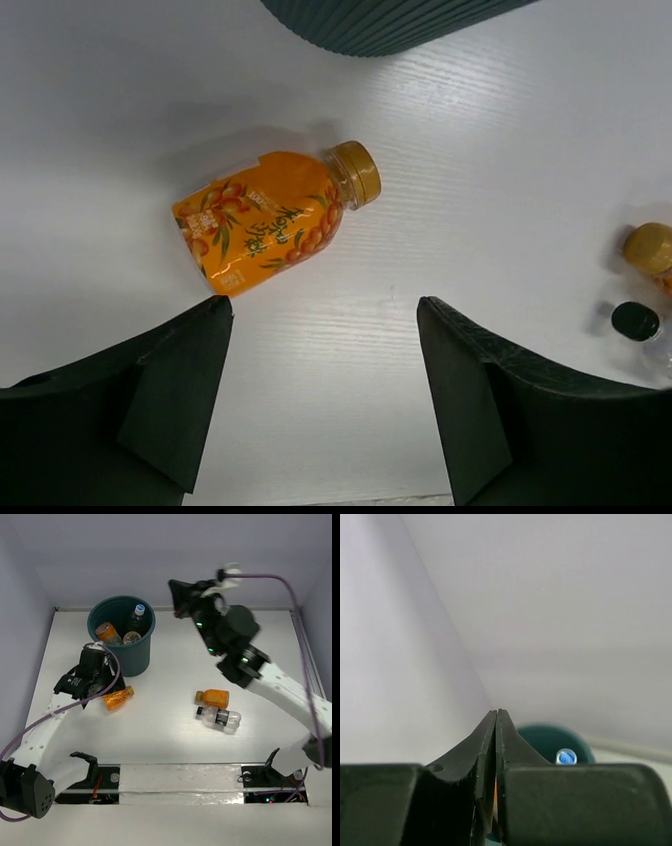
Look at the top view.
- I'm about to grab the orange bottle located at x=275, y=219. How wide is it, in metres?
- I'd estimate 0.062 m.
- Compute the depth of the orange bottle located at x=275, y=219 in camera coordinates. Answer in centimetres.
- I'd say 21.7 cm.
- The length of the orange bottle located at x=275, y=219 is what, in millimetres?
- 115 mm or so.
